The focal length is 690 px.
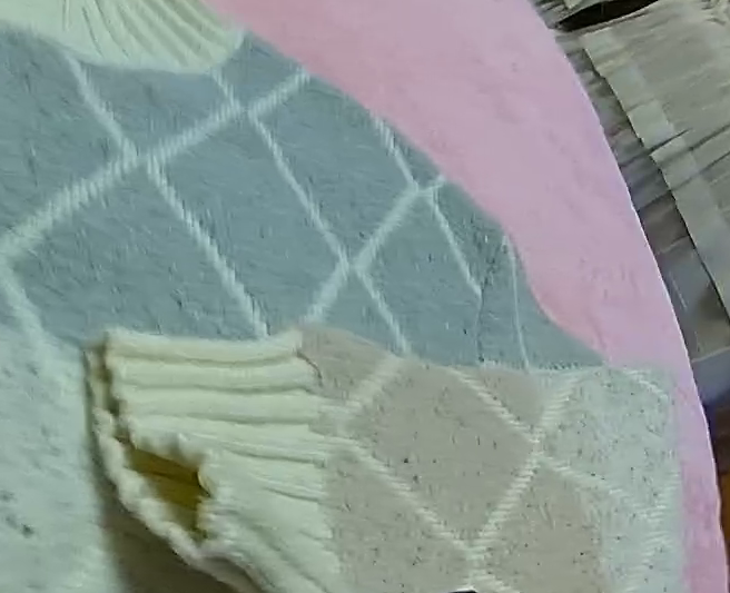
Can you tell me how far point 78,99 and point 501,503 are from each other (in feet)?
0.629

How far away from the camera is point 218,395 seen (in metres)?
0.169

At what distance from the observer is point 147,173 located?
0.654 ft

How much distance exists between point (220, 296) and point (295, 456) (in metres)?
0.051

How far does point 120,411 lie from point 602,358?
1.058ft

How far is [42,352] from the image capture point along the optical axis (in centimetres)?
14.6

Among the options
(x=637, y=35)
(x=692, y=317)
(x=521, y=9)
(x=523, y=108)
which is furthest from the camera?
(x=637, y=35)

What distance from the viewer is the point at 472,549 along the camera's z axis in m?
0.209

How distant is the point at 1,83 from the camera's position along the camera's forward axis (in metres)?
0.175

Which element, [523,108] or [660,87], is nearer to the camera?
[523,108]

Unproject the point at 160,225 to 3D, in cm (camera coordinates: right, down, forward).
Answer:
(-5.8, -2.1, 19.3)

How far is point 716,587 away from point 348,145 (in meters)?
0.394

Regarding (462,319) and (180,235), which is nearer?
(180,235)

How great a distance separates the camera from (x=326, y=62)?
32.8 centimetres

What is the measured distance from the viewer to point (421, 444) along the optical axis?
0.713 feet

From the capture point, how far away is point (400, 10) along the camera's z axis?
45.2cm

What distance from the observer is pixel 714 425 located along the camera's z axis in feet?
3.693

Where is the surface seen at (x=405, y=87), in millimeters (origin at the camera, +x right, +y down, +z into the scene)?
(28, -117, 379)

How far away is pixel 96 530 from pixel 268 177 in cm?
14.4

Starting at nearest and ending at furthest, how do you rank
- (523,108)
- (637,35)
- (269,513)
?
(269,513)
(523,108)
(637,35)

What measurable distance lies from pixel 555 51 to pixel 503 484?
649 mm

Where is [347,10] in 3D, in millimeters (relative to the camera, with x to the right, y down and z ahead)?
(-1, -169, 386)

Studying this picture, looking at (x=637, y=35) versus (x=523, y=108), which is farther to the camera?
(x=637, y=35)
